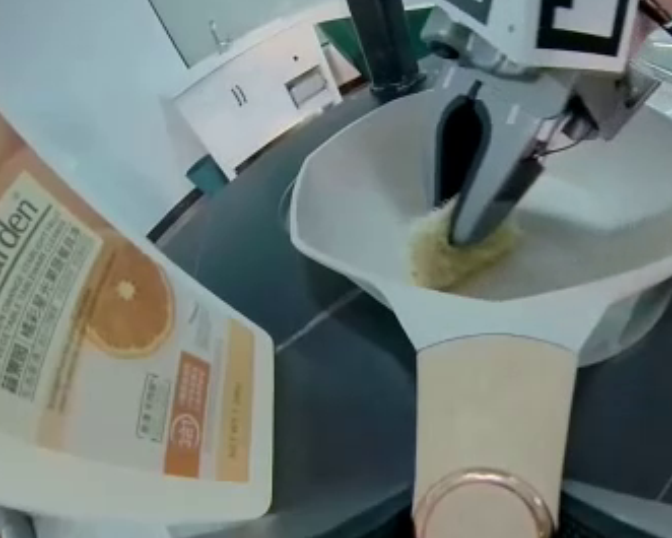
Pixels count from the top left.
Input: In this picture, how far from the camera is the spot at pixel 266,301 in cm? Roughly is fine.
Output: 22 cm
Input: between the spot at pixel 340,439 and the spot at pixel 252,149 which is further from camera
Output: The spot at pixel 252,149
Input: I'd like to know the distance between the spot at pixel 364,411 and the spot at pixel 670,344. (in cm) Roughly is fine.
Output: 16 cm
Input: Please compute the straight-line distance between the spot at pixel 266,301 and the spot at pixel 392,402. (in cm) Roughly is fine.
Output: 12 cm
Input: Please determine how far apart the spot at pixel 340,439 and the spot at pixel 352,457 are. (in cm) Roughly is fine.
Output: 1 cm
